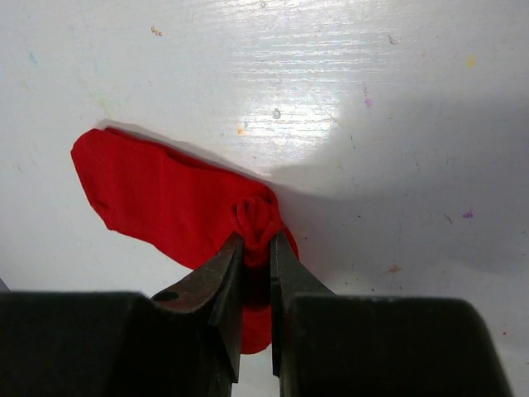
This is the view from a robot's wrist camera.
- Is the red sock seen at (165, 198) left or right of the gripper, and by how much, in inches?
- 2.2 in to the left.
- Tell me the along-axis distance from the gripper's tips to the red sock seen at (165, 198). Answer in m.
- About 0.035 m.
